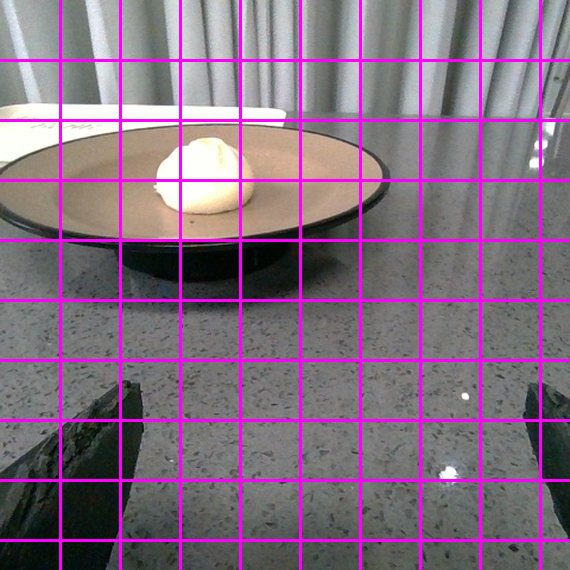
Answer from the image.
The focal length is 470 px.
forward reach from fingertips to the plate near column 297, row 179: 24.3 cm
